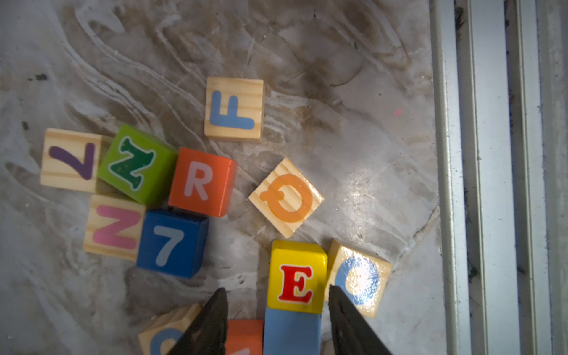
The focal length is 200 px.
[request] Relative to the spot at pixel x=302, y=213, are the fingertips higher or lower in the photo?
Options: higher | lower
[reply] lower
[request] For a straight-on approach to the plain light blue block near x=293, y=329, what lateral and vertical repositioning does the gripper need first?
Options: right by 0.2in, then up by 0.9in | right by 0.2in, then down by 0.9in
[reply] right by 0.2in, then down by 0.9in
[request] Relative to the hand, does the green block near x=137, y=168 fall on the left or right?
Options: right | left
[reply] left
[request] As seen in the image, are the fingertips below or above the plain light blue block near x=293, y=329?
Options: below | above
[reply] above
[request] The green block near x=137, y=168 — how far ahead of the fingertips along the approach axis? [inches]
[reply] 1.2in
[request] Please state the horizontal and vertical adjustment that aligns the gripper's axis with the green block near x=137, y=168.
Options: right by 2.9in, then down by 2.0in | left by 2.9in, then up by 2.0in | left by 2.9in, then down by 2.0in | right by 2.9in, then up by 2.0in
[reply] left by 2.9in, then up by 2.0in
